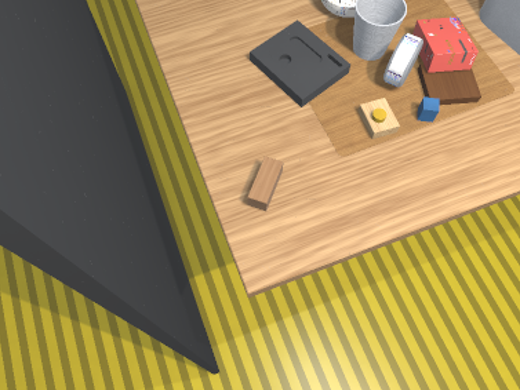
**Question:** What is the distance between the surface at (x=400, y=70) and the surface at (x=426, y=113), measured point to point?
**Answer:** Around 8.5 cm

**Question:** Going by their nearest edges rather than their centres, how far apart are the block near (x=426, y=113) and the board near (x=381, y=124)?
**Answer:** Around 4.4 cm

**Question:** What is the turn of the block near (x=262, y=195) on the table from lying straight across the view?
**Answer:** Around 70°

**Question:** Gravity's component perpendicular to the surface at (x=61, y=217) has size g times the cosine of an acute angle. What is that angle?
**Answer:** Around 90°

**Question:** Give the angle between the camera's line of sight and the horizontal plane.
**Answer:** Around 64°

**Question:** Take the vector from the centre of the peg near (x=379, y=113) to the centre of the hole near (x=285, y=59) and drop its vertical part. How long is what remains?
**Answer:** Around 20.0 cm

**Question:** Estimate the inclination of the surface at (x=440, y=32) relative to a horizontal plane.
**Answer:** Around 11°

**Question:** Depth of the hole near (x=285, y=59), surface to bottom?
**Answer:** Around 1.0 cm

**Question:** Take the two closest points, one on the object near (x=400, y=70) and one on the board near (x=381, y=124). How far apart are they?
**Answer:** Around 2.9 cm

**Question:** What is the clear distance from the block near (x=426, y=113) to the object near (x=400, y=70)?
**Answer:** Around 4.4 cm

